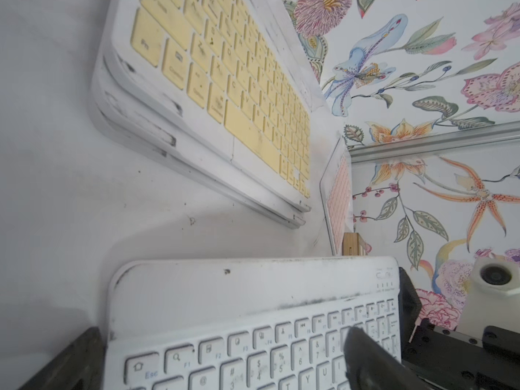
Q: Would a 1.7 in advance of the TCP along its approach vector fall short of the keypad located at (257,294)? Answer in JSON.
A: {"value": false}
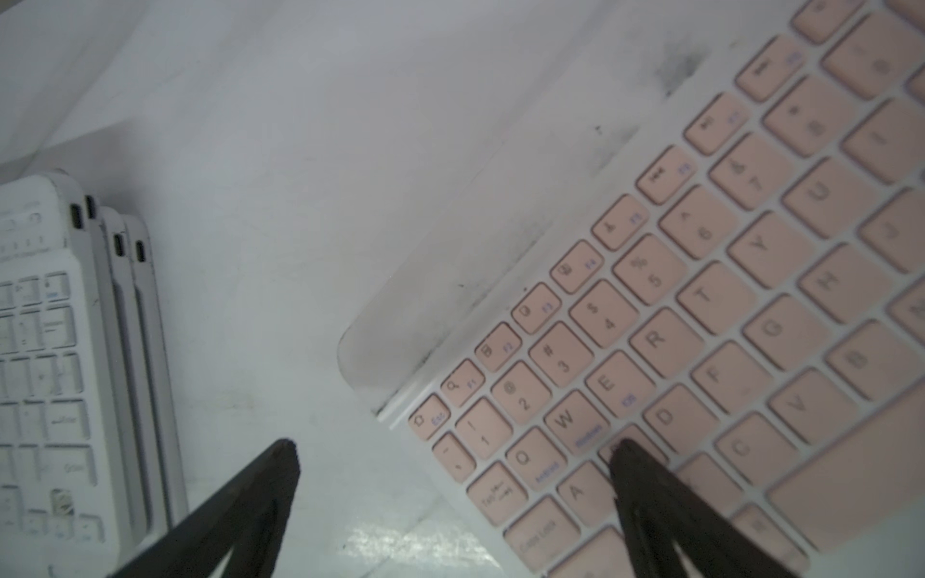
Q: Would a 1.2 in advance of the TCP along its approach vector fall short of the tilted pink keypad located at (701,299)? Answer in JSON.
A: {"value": false}
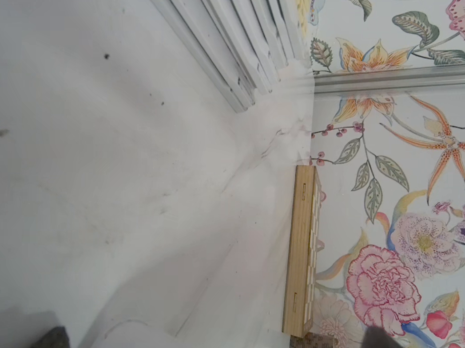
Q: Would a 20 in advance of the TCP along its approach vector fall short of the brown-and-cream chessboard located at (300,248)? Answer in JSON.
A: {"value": false}
